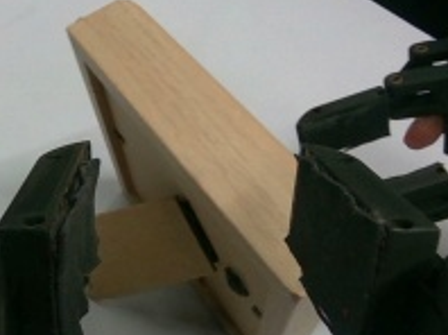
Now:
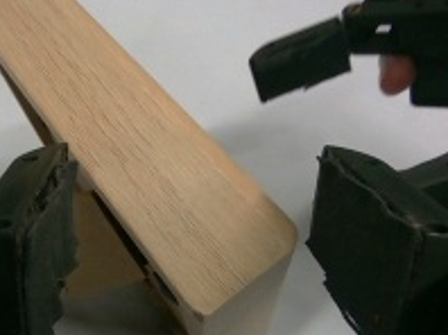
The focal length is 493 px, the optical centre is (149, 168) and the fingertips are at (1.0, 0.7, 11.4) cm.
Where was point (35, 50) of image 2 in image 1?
[140, 76]
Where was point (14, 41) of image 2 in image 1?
[121, 67]
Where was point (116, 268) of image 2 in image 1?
[186, 265]
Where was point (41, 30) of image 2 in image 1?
[144, 58]
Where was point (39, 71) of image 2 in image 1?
[146, 94]
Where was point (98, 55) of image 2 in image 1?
[194, 80]
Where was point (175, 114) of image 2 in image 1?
[263, 131]
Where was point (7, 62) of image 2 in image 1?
[116, 85]
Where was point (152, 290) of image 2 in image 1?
[206, 288]
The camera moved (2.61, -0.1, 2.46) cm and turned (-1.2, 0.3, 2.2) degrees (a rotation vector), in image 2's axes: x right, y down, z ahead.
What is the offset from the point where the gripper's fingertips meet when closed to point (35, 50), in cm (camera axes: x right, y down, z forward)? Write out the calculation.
Same point in image 1: (140, 76)
Lens distortion: small
With the camera's turn undone = (140, 76) rotated by (1.2, -0.3, -2.2) degrees = (134, 66)
Parallax in x = 134 - 35 = 99 px
Pixels from centre = 134 - 149 = -15 px
Depth = (focal length · move right - pixels from centre · move ahead) / parallax = (493 · 2.61 - (-15) · 2.46) / 99 = (1286.73 - (-36.9)) / 99 = 1323.63 / 99 = 13.4 cm
Right of the camera = (x - centre x) · depth / focal length = (35 - 149) · 13.4 / 493 = -3.1 cm
Down from the camera = (y - centre y) · depth / focal length = (50 - 168) · 13.4 / 493 = -3.2 cm
Offset = (right, down, depth) - fingertips = (-3.1, -3.2, 13.4) - (1.0, 0.7, 11.4) = (-4.1, -3.9, 2.0) cm
Between the fingers? no
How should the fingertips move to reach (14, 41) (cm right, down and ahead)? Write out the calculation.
Same point in image 1: (121, 67)
Lens distortion: small
With the camera's turn undone = (121, 67) rotated by (1.2, -0.3, -2.2) degrees = (114, 57)
Parallax in x = 114 - 14 = 100 px
Pixels from centre = 114 - 149 = -35 px
Depth = (focal length · move right - pixels from centre · move ahead) / parallax = (493 · 2.61 - (-35) · 2.46) / 100 = (1286.73 - (-86.1)) / 100 = 1372.83 / 100 = 13.7 cm
Right of the camera = (x - centre x) · depth / focal length = (14 - 149) · 13.7 / 493 = -3.8 cm
Down from the camera = (y - centre y) · depth / focal length = (41 - 168) · 13.7 / 493 = -3.5 cm
Offset = (right, down, depth) - fingertips = (-3.8, -3.5, 13.7) - (1.0, 0.7, 11.4) = (-4.8, -4.2, 2.3) cm
Between the fingers? no
